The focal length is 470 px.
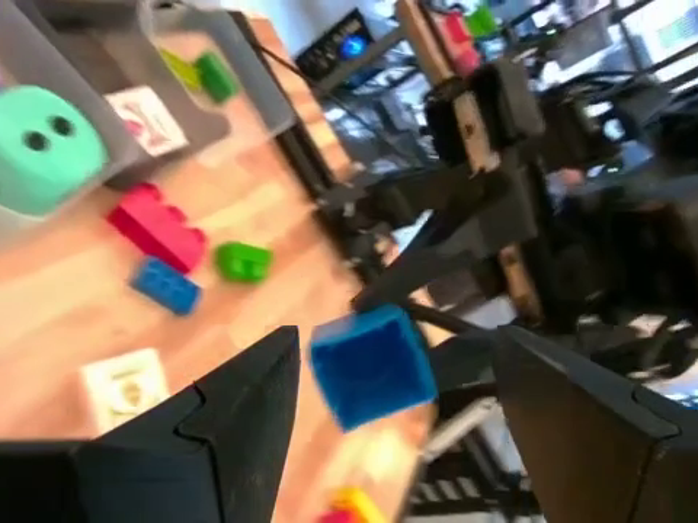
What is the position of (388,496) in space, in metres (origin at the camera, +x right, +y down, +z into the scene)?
(0.055, 0.324, 0.643)

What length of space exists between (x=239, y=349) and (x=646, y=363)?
55.8 centimetres

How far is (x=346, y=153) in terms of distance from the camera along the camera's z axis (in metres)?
0.92

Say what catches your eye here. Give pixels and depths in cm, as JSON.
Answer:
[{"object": "teal die", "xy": [12, 134], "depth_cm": 33.8}]

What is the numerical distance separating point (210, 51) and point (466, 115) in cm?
54.0

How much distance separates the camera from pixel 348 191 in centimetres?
79.4

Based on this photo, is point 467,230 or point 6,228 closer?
point 467,230

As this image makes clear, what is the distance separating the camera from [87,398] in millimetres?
378

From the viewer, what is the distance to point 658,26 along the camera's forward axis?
3151 millimetres

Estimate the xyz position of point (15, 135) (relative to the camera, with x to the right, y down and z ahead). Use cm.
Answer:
(-23.8, -9.0, 33.9)

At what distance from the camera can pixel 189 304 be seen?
0.49 meters

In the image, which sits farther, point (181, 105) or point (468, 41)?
point (468, 41)

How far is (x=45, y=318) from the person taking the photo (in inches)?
15.36

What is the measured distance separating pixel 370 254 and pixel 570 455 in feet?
2.35

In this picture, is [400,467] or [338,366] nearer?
[338,366]

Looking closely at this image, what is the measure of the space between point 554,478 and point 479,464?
2.788 feet

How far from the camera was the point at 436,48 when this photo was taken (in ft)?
6.17

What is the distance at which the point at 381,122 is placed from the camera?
109.71 inches
